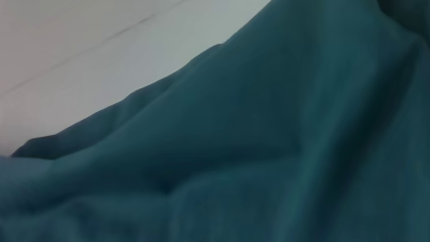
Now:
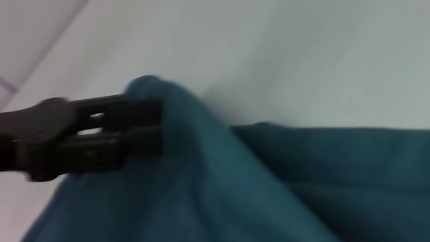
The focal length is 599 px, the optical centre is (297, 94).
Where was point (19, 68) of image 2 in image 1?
out of view
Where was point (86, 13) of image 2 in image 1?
out of view
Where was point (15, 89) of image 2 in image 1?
out of view
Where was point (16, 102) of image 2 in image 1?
out of view
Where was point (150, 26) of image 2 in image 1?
out of view
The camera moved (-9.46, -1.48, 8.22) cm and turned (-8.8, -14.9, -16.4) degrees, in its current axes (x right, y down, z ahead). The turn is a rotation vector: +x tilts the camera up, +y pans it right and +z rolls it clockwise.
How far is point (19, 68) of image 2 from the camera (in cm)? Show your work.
Same point in image 1: out of view, so can't triangulate
Depth by eye ≈ 78.5 cm
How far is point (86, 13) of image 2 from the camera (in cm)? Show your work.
Same point in image 1: out of view, so can't triangulate
Depth by eye ≈ 80.2 cm
